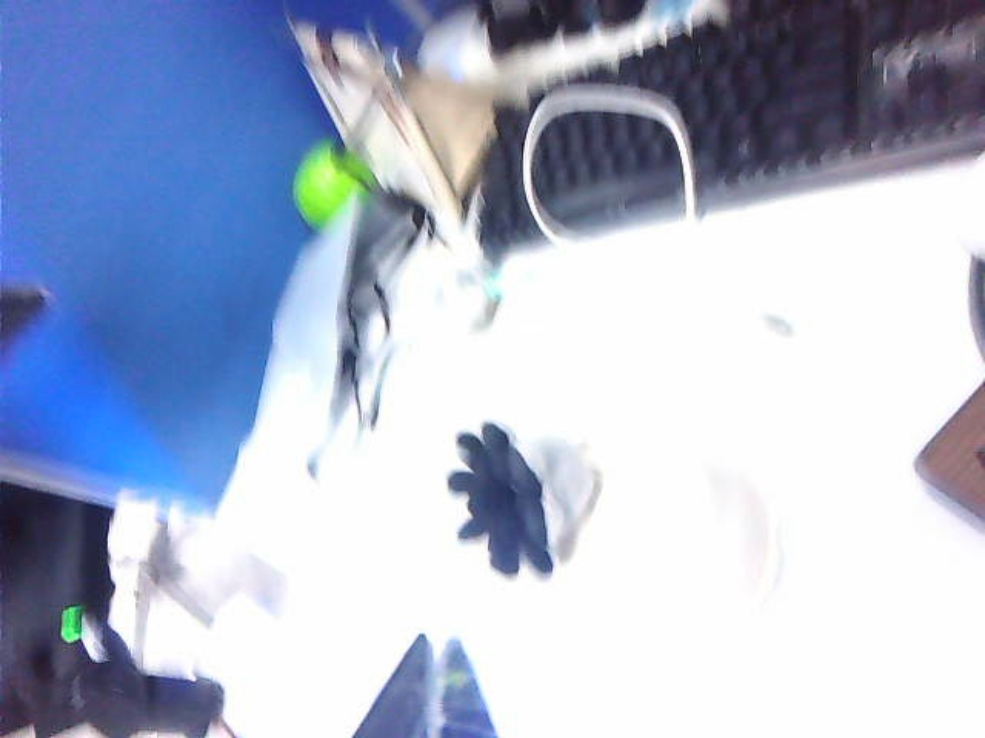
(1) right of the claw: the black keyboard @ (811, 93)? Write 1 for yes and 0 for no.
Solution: 1
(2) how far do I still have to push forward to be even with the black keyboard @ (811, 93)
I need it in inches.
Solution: Looks like 14.0 inches.
